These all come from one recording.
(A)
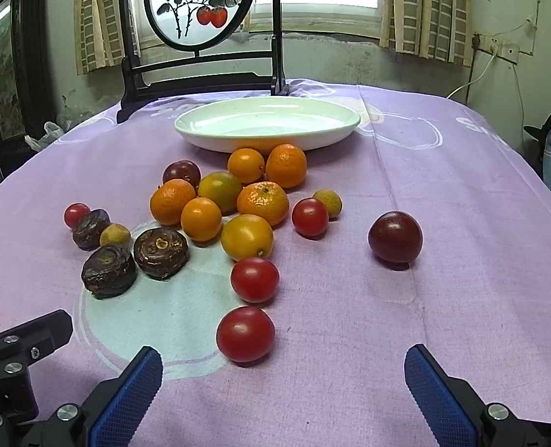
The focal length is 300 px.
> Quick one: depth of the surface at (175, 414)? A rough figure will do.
About 13 cm
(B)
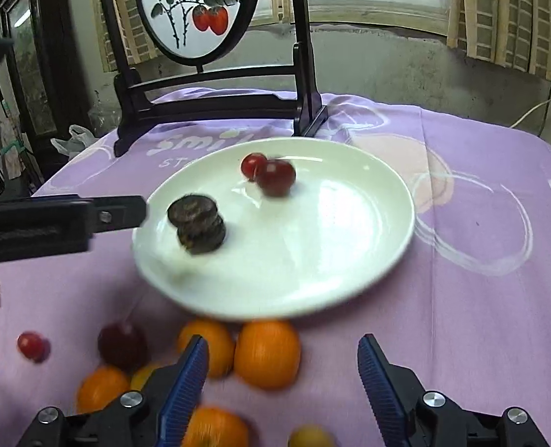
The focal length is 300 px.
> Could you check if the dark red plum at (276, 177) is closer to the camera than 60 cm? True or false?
True
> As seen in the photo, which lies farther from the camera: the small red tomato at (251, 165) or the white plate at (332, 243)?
The small red tomato
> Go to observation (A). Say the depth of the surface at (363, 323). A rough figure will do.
About 18 cm
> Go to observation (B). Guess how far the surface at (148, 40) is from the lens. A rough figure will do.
About 96 cm
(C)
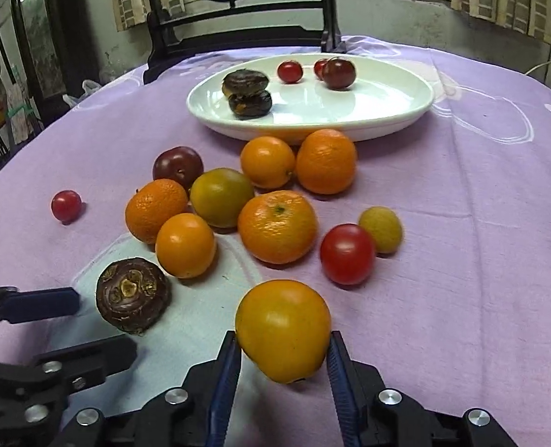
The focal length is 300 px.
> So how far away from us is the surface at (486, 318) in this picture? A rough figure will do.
About 13 cm
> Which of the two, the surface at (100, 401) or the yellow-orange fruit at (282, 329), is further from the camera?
The surface at (100, 401)
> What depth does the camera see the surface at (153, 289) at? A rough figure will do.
About 15 cm
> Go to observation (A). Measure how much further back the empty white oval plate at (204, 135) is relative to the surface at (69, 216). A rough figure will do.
About 6 cm
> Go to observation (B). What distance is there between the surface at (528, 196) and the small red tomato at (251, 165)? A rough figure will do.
About 33 cm
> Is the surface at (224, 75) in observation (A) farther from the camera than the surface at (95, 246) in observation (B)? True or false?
True
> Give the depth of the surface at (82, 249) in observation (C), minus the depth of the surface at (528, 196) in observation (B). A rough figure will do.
-6 cm
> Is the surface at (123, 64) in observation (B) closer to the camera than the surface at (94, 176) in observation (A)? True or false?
False
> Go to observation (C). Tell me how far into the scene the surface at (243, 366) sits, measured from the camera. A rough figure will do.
About 13 cm
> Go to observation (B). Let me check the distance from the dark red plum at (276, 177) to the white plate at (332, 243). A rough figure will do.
About 9 cm
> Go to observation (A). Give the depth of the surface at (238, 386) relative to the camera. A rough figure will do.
About 15 cm
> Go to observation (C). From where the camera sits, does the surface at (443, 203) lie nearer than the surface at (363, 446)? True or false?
False
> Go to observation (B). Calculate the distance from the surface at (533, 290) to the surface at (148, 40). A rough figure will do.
About 131 cm
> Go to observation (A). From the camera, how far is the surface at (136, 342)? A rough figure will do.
About 17 cm
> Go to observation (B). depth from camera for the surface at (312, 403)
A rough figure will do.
About 16 cm
